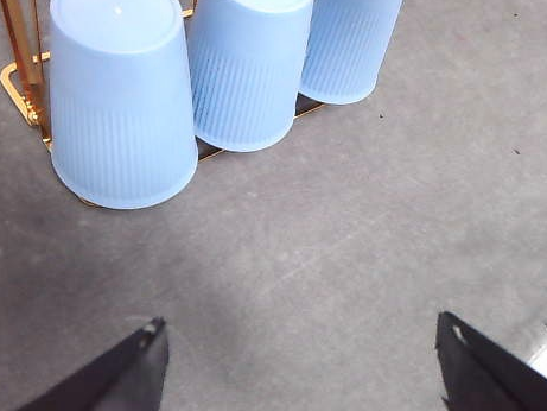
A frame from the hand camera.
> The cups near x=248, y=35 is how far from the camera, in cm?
27.8 cm.
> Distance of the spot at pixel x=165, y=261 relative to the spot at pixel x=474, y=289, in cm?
About 22.2 cm apart.
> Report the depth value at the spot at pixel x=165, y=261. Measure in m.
Its depth is about 0.351 m.
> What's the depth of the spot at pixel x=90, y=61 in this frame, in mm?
Depth: 237 mm.
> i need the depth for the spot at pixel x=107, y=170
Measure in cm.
Estimated at 29.1 cm.
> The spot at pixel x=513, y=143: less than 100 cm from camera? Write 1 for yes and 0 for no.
1
